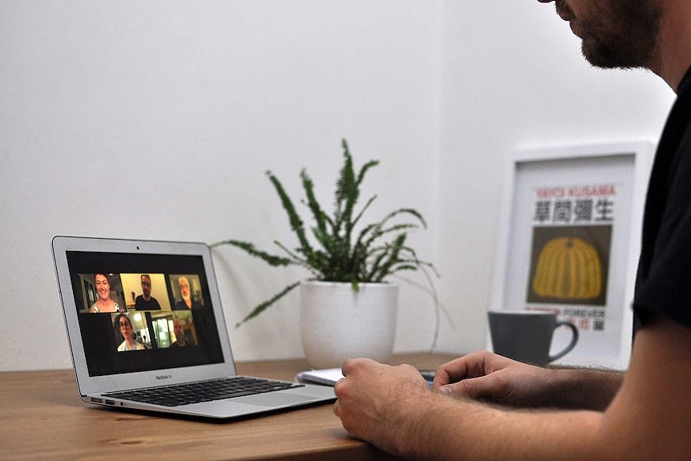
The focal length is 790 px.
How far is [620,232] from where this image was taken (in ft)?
5.16

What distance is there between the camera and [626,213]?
1571 millimetres

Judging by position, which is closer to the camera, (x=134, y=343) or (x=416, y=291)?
(x=134, y=343)

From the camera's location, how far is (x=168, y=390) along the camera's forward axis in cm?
105

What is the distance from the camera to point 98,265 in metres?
1.09

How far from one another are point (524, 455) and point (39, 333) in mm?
858

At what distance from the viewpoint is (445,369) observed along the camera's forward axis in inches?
41.1

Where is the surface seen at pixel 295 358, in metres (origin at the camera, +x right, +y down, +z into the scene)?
(-0.10, 0.26, 1.60)

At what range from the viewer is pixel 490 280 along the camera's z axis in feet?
5.75

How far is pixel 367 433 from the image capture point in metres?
0.82

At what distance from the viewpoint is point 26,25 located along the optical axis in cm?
125

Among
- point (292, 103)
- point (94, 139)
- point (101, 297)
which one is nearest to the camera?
point (101, 297)

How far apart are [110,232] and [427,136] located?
835 millimetres

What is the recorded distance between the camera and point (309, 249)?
143cm

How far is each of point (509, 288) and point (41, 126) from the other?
3.27 feet

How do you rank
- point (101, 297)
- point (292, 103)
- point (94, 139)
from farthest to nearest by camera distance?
point (292, 103), point (94, 139), point (101, 297)

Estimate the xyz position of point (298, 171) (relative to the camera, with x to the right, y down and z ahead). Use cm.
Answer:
(-10, -12, 162)

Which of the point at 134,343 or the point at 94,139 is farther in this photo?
the point at 94,139

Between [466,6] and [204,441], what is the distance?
1.39m

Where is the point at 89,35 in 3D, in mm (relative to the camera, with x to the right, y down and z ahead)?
(-427, -324, 1320)

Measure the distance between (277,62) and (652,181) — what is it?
99 centimetres

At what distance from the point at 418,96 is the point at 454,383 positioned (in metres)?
0.99

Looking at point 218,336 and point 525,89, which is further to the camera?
point 525,89
